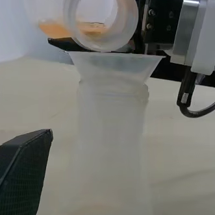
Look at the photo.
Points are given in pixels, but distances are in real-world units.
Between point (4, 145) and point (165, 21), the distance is 146 mm.
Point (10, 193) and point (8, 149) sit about 15 mm from each other.
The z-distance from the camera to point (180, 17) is 181 mm.
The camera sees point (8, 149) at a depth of 75 mm.
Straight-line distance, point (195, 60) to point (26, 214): 158 mm.
